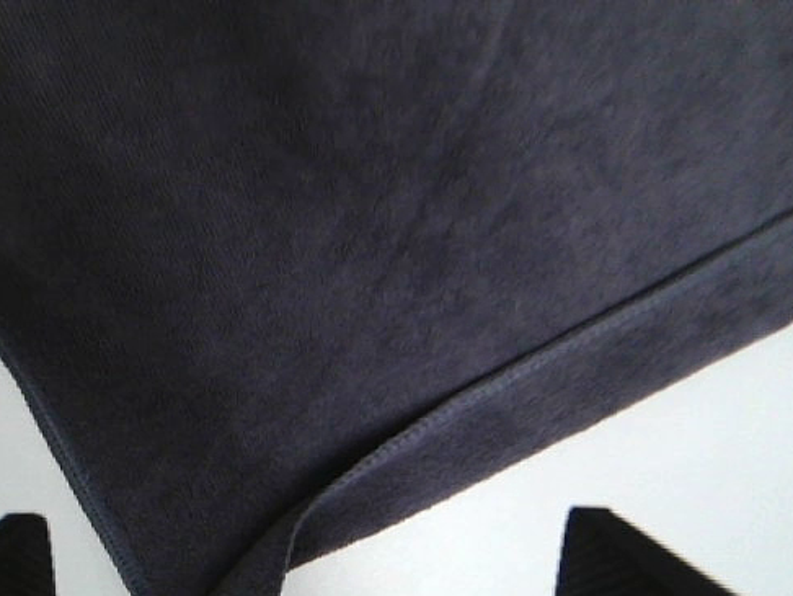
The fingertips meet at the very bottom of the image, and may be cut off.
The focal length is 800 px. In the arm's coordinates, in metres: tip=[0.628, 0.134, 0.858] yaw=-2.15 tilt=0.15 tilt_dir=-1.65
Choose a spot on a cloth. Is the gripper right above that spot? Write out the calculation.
Cloth: at (325, 294)
Going straight down, the gripper lands at: (244, 344)
Gap right in the image ≈ 0.023 m
Gap up in the image ≈ 0.015 m
Image right, in the arm's axes = (cos(yaw), sin(yaw)) = (cos(-2.15), sin(-2.15)) = (-0.547, -0.837)
Image up, in the arm's axes = (-sin(yaw), cos(yaw)) = (0.837, -0.547)
Move = gap right · image right + gap up · image up = 0.023 · (-0.547, -0.837) + 0.015 · (0.837, -0.547) = (0.000, -0.027) m
Target = tip + move = (0.628, 0.134) + (0.000, -0.027) = (0.628, 0.107) m
Length of the move = √(0.000² + (-0.027)²) = 0.027 m
Lined up (within 0.02 m)? 0.027 ≥ 0.02, so no
